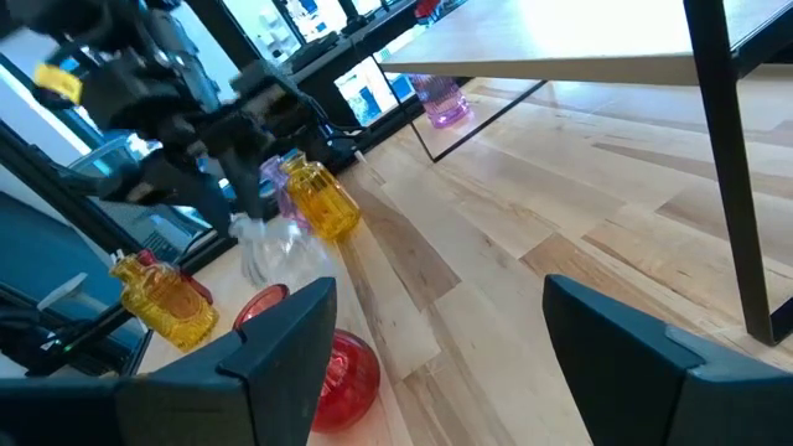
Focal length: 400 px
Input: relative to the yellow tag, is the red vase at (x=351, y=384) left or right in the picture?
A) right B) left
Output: A) right
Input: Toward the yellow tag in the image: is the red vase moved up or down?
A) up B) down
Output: A) up
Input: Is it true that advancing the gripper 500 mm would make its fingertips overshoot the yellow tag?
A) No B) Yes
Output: B) Yes
